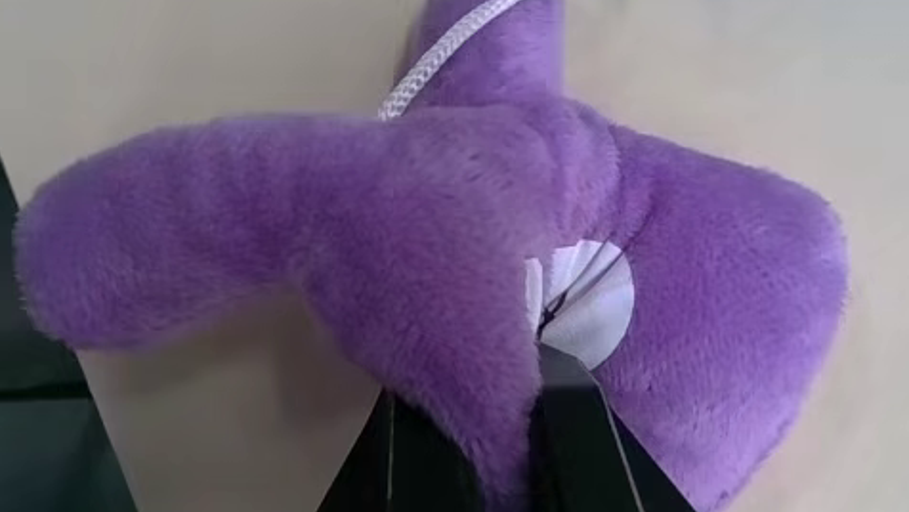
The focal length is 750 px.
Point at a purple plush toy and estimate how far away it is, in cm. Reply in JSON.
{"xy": [465, 232], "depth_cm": 7.3}
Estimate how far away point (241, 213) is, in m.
0.078
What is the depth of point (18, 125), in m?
0.137
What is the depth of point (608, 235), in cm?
9.7
